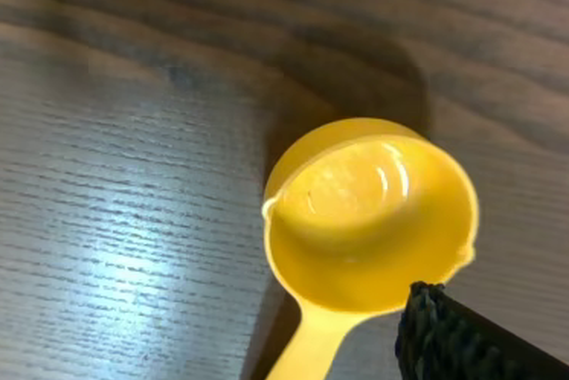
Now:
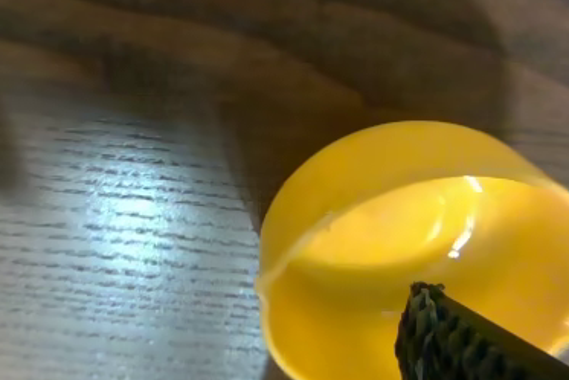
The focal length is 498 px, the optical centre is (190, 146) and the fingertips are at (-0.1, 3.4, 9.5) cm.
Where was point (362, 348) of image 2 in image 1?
[331, 280]
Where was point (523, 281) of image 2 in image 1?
[434, 232]
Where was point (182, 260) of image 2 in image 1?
[207, 214]
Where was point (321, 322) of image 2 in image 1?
[303, 260]
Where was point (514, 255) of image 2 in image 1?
[430, 216]
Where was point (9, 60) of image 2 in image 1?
[113, 66]
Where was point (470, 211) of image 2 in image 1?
[404, 186]
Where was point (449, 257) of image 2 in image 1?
[392, 218]
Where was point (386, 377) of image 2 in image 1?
[347, 298]
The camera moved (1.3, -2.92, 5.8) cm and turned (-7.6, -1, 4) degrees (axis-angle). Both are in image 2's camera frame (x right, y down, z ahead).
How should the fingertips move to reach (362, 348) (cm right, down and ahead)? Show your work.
In image 1: (331, 280)
Lens distortion: small
Without the rotation = (331, 280) rotated by (7.6, 1, -4) degrees = (343, 202)
Shift in y = 202 − 348 = -146 px
Pixels from centre = 202 − 146 = 56 px
Depth = (focal length × move down − pixels from centre × move ahead) / shift = (498 × (-2.92) − 56 × 5.8) / (-146) = (-1454.16 − 324.8) / (-146) = -1778.96 / (-146) = 12.2 cm
Right of the camera = (x − centre x) × depth / focal length = (362 − 190) × 12.2 / 498 = 4.2 cm
Down from the camera = (y − centre y) × depth / focal length = (348 − 146) × 12.2 / 498 = 4.9 cm
Offset = (right, down, depth) − fingertips = (4.2, 4.9, 12.2) − (-0.1, 3.4, 9.5) = (4.3, 1.5, 2.7) cm
Would closing now pinch that exact spot? no
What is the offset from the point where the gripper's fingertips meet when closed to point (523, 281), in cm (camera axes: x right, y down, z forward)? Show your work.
In image 1: (434, 232)
Lens distortion: small
Without the rotation = (434, 232) rotated by (7.6, 1, -4) degrees = (445, 148)
Shift in y = 148 − 281 = -133 px
Pixels from centre = 148 − 146 = 2 px
Depth = (focal length × move down − pixels from centre × move ahead) / shift = (498 × (-2.92) − 2 × 5.8) / (-133) = (-1454.16 − 11.6) / (-133) = -1465.76 / (-133) = 11.0 cm
Right of the camera = (x − centre x) × depth / focal length = (523 − 190) × 11.0 / 498 = 7.4 cm
Down from the camera = (y − centre y) × depth / focal length = (281 − 146) × 11.0 / 498 = 3.0 cm
Offset = (right, down, depth) − fingertips = (7.4, 3.0, 11.0) − (-0.1, 3.4, 9.5) = (7.5, -0.4, 1.5) cm
Would closing now pinch that exact spot? no
